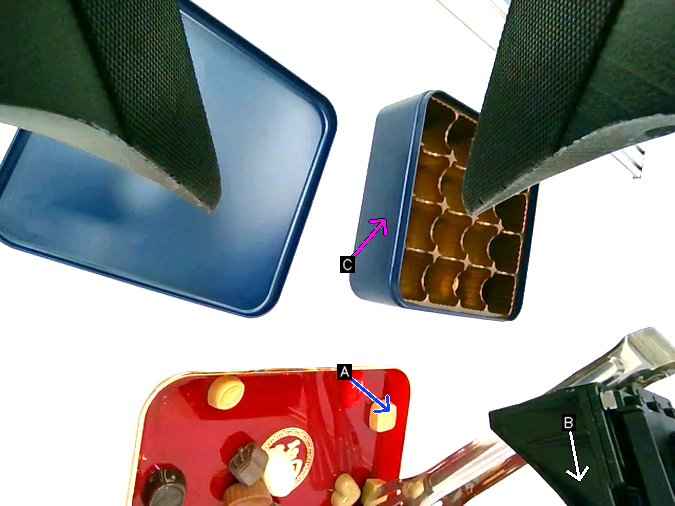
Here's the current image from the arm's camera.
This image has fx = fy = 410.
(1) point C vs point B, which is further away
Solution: point C
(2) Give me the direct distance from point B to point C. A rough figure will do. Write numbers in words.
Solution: eight inches
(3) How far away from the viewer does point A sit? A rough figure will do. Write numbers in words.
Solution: fifteen inches
